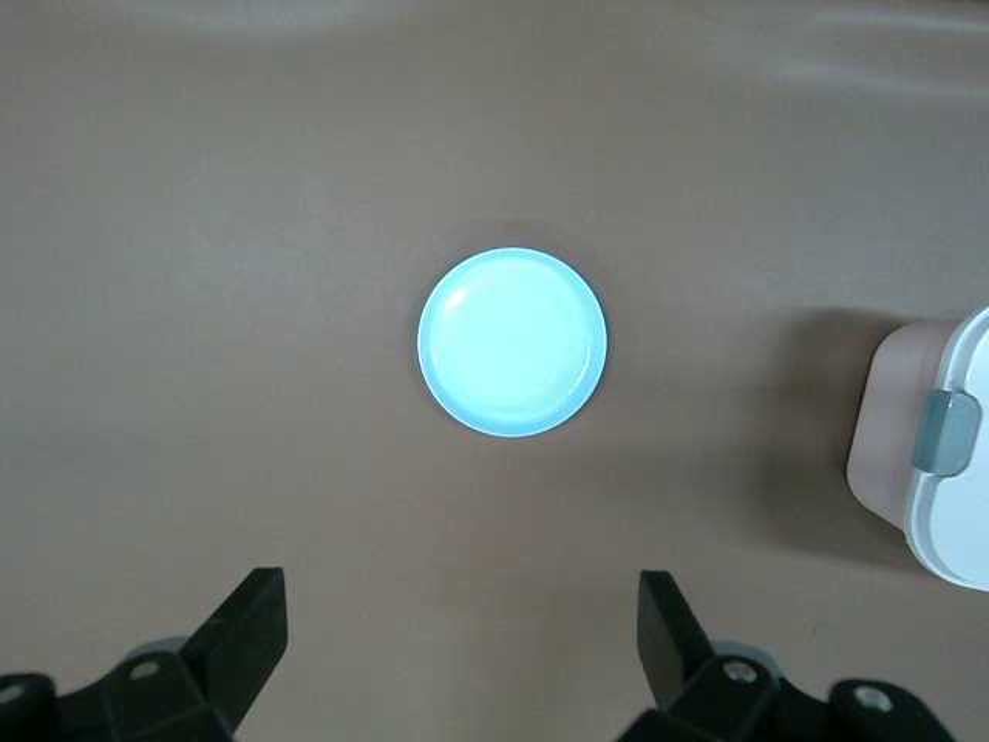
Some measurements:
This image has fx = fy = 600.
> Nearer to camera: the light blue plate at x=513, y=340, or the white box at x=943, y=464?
white box
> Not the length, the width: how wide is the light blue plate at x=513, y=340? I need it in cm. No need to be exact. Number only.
19
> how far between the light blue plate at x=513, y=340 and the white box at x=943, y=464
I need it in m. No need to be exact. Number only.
0.37
